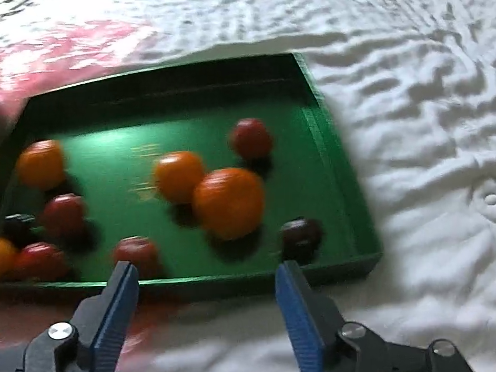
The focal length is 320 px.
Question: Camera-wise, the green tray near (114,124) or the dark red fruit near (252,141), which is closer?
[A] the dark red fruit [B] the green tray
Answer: A

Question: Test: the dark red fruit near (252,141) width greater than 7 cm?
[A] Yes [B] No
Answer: B

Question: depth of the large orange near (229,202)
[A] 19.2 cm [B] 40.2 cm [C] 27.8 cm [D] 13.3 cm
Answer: A

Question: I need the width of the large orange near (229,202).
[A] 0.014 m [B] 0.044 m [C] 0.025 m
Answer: B

